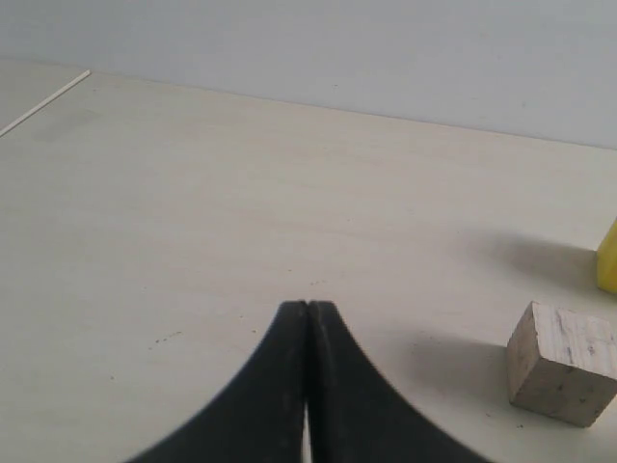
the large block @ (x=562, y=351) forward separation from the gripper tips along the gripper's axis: 14.0 cm
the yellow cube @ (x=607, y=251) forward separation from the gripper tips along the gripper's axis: 28.6 cm
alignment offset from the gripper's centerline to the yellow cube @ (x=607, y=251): 26.6 cm right; 11.2 cm down
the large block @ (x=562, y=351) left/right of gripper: right
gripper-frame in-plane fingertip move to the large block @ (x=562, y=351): 15.2 cm right; 10.9 cm down
